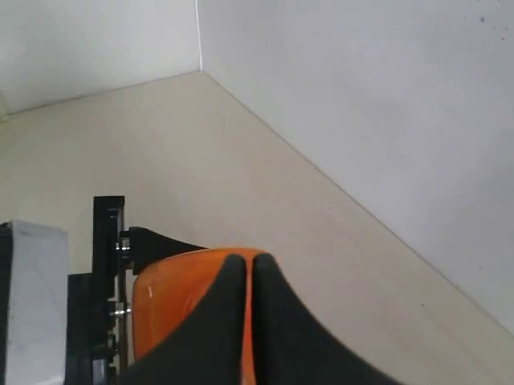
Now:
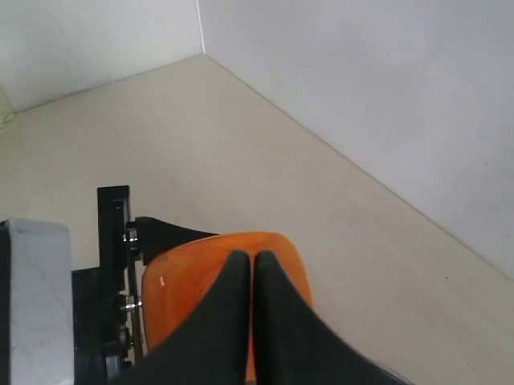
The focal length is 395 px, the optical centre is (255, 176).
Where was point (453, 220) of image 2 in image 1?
[429, 249]
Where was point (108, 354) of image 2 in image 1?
[96, 357]
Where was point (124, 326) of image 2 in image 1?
[112, 331]
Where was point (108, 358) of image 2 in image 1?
[95, 362]
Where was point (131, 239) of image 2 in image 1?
[123, 248]
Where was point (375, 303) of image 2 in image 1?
[351, 324]
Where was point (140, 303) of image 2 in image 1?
[129, 310]
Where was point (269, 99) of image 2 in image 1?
[261, 119]
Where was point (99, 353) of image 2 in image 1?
[88, 355]
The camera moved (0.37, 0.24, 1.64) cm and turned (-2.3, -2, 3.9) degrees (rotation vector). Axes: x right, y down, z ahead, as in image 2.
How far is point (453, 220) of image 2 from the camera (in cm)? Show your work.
Match in image 1: (429, 249)
Lens distortion: small
Corrected for the turn = (429, 249) rotated by (2.3, 2, -3.9) degrees = (449, 221)
Shift in x = 449 − 453 = -4 px, too small to triangulate
Depth ≈ 45.8 cm
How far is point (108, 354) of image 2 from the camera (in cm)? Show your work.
Match in image 1: (96, 357)
Lens distortion: small
Corrected for the turn = (96, 357) rotated by (2.3, 2, -3.9) degrees = (126, 346)
Shift in x = 126 − 108 = 18 px
Pixels from centre = 126 − 255 = -129 px
Depth = (focal length × move right − pixels from centre × move ahead) ÷ shift = (395 × 0.37 − (-129) × 1.64) ÷ 18 = (146.15 − (-211.56)) ÷ 18 = 357.71 ÷ 18 = 19.9 cm
